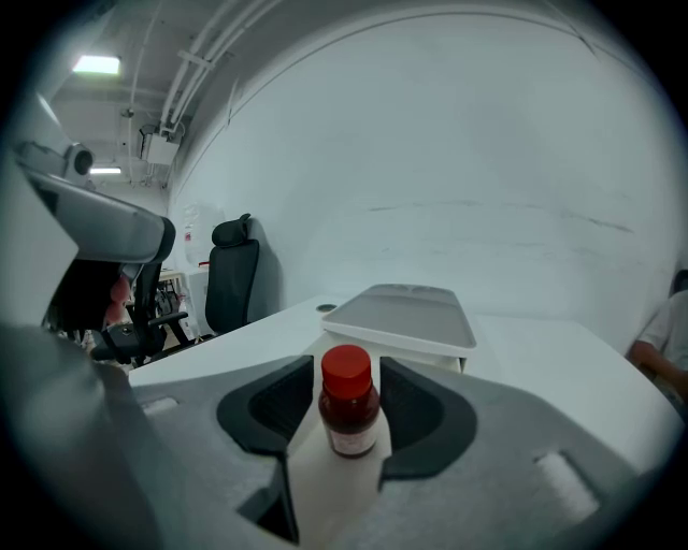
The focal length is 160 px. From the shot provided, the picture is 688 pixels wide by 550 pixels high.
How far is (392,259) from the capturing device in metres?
0.499

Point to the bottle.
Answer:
(349,403)

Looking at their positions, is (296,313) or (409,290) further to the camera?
(296,313)

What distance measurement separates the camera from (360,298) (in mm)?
324

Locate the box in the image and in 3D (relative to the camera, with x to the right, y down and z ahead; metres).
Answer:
[400,317], at (0.080, 0.064, 0.232)

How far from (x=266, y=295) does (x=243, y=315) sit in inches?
6.69

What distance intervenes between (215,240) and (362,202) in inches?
34.59

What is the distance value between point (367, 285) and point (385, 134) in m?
0.517

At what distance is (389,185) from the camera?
1.510ft

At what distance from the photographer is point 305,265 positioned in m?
0.665

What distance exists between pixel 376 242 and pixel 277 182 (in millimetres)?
557

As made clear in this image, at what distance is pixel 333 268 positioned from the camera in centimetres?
60.3

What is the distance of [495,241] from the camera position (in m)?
0.349

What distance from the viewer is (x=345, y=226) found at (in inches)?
21.75

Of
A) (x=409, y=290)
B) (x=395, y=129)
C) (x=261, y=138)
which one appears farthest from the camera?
(x=261, y=138)

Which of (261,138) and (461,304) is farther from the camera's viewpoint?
(261,138)

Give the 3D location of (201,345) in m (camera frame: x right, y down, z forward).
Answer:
(-0.316, 0.154, 0.266)

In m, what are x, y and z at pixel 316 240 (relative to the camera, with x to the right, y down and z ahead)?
(-0.118, -0.135, 0.618)

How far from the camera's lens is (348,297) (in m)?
0.596
